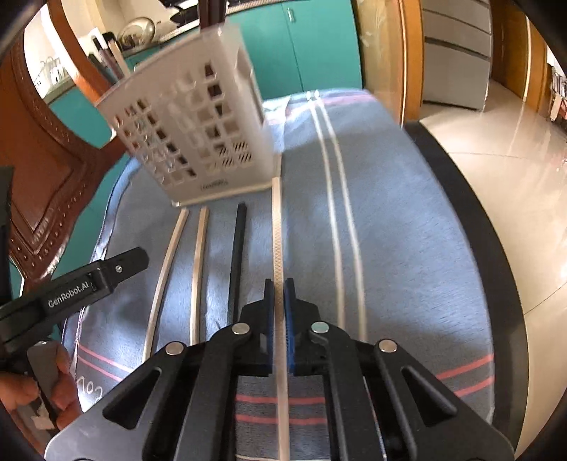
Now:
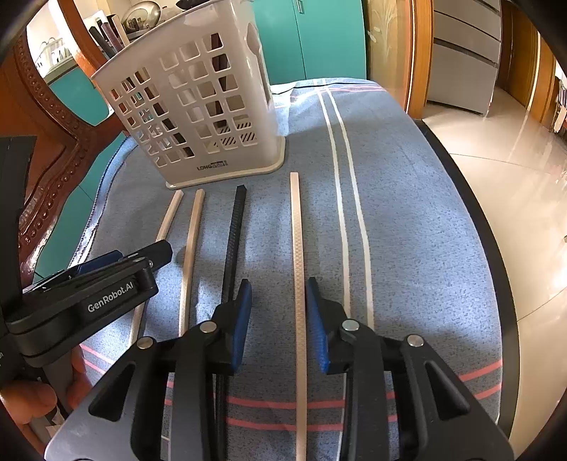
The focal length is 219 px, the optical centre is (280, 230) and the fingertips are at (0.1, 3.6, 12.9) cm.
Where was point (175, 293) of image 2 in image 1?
[186, 304]
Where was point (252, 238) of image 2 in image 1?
[254, 252]
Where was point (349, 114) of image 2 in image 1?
[342, 126]
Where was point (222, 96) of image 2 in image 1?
[218, 121]
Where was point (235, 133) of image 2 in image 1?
[233, 154]
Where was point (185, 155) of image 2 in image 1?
[188, 175]
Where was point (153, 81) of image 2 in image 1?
[154, 108]
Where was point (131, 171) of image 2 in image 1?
[137, 191]
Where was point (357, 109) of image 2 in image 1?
[349, 120]
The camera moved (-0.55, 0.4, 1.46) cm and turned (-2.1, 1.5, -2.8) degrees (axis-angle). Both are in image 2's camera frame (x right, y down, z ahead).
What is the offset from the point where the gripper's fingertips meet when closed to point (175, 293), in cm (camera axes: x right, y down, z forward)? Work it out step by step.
Match in image 1: (186, 304)
Lens distortion: too large to triangulate
Depth ≈ 14.3 cm
Right of the camera ≈ -7.7 cm
Down from the camera ≈ 4.6 cm
From the fingertips = (right, down, depth) - fingertips = (-7.7, 4.6, 14.3) - (0.1, 3.6, 12.9) = (-7.8, 1.0, 1.4) cm
Would closing now pinch that exact spot? no
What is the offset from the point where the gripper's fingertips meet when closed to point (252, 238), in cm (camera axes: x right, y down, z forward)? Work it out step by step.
Match in image 1: (254, 252)
Lens distortion: small
With the camera's turn undone = (254, 252) rotated by (2.1, -1.5, 2.8) degrees = (247, 243)
Disparity in x = 247 - 252 = -5 px, too small to triangulate
Depth ≈ 15.5 cm
Right of the camera = (x - centre x) * depth / focal length = (252 - 280) * 15.5 / 219 = -2.0 cm
Down from the camera = (y - centre y) * depth / focal length = (238 - 230) * 15.5 / 219 = 0.6 cm
From the fingertips = (right, down, depth) - fingertips = (-2.0, 0.6, 15.5) - (0.1, 3.6, 12.9) = (-2.1, -3.0, 2.6) cm
Would closing now pinch that exact spot? no
